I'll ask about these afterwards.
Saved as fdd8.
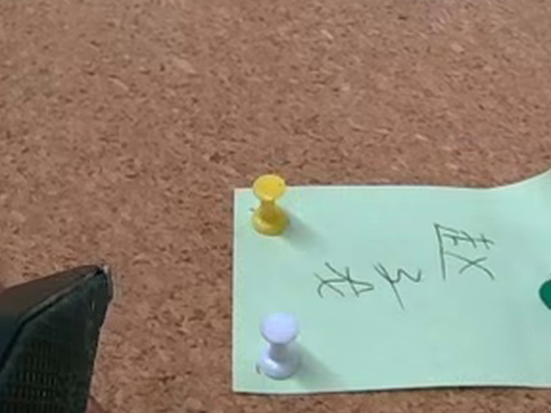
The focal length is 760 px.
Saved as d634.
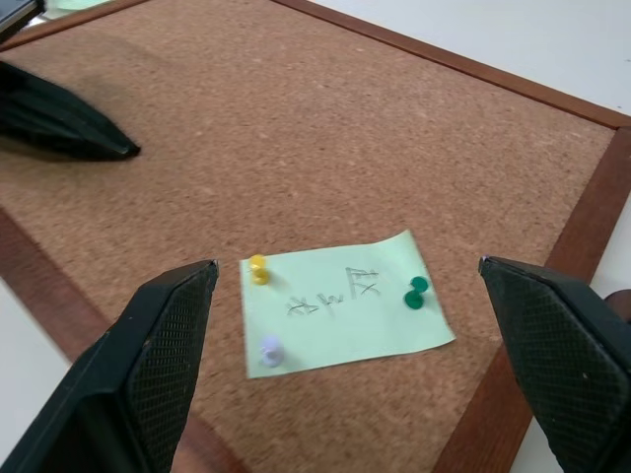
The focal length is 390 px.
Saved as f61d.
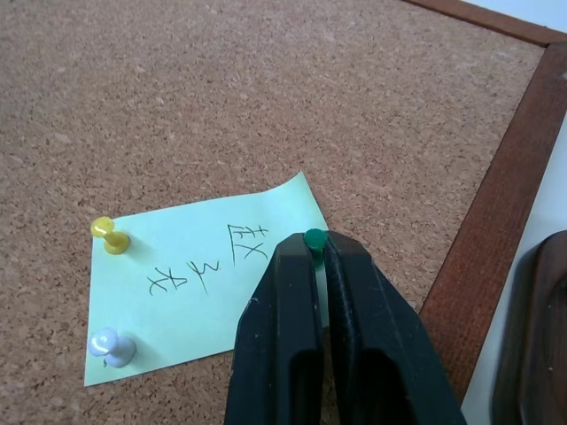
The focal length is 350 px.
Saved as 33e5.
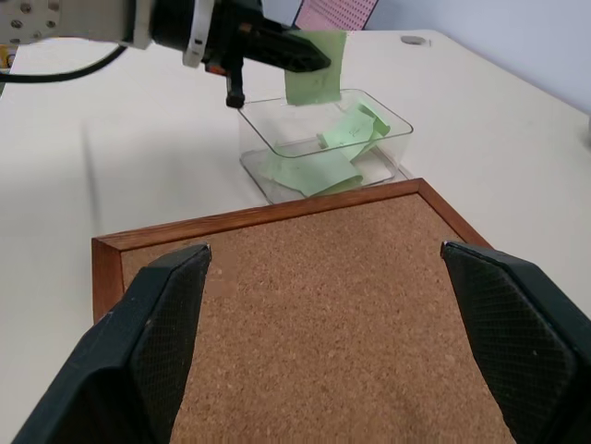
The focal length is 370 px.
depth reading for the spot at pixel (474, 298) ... 8.7 centimeters
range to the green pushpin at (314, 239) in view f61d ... 9.7 centimeters
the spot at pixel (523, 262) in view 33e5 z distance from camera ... 7.5 centimeters
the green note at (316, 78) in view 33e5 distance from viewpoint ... 30.8 centimeters
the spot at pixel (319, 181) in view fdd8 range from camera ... 17.3 centimeters
